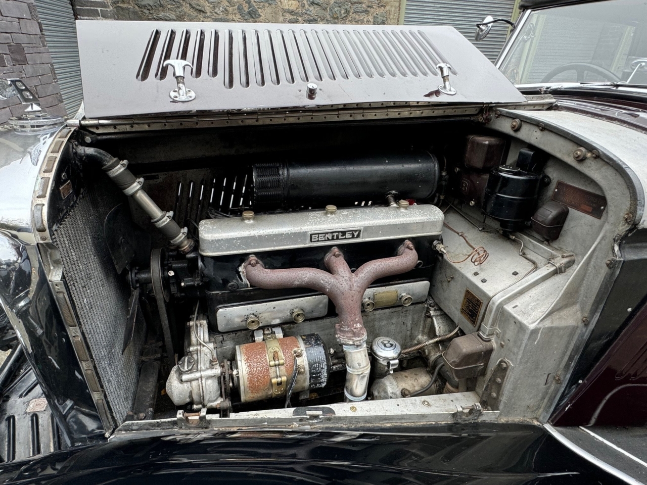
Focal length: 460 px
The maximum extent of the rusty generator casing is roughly 0.25 meters.
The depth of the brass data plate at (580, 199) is 1.11 meters.
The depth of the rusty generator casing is 1.19 meters.
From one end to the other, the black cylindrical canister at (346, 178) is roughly 0.53 meters.
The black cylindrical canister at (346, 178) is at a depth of 1.29 meters.
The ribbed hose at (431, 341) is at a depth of 1.34 meters.
